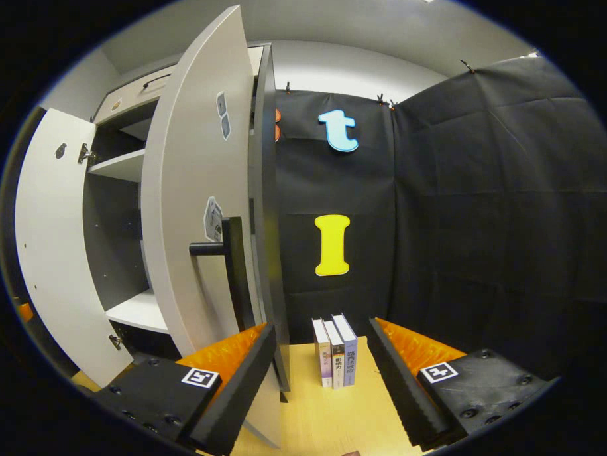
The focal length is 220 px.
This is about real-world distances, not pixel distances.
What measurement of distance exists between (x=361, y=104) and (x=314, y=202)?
729mm

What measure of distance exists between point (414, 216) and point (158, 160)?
101.7cm

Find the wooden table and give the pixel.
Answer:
(353,419)

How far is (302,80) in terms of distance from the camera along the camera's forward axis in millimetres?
951

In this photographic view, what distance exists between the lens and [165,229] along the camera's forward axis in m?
0.10

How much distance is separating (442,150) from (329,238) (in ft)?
2.28

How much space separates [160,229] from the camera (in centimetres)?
9.4

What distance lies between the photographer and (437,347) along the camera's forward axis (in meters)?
0.08

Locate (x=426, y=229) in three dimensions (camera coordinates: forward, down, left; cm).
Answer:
(84.3, 0.6, -55.4)

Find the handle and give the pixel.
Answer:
(233,270)

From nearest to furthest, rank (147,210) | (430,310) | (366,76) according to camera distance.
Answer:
1. (147,210)
2. (430,310)
3. (366,76)

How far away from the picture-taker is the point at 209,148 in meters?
0.16

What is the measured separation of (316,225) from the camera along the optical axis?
3.123ft

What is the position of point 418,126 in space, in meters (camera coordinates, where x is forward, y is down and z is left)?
(0.829, -0.577, -0.564)

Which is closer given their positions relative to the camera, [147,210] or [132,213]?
[147,210]

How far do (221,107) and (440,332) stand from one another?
1133 mm

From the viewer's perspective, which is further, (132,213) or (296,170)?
(296,170)

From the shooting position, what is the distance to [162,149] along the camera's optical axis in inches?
3.57

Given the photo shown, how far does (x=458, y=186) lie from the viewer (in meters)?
0.66
